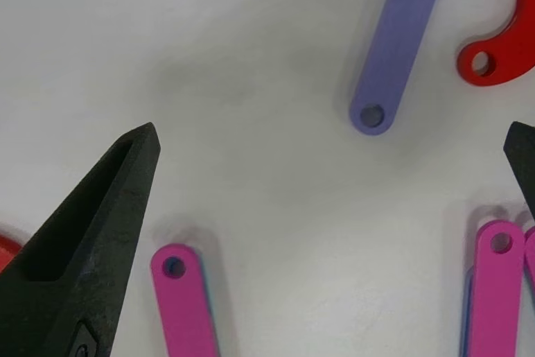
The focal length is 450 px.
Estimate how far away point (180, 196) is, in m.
0.189
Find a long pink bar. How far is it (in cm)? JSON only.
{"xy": [492, 326], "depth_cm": 19.0}
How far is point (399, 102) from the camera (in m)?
0.179
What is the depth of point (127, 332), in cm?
19.8
